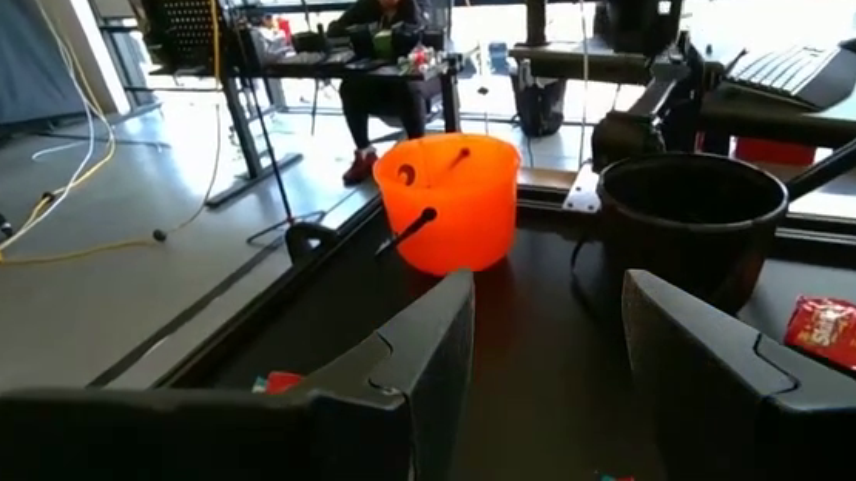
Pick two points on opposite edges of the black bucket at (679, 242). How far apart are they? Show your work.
Actual span ≈ 16.1 cm
Edge pixels: (597, 191), (768, 248)
Span in pixels = √((768 - 597)² + (248 - 191)²) = 180 px
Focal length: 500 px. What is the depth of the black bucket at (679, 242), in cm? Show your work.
Distance from the camera = focal length · actual span / span in pixels = 500 · 16.1 / 180 = 44.7 cm
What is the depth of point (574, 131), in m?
3.15
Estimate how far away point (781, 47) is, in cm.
111.2
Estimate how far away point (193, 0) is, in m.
2.07
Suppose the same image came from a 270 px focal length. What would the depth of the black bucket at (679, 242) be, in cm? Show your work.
Distance from the camera = focal length · actual span / span in pixels = 270 · 16.1 / 180 = 24.1 cm
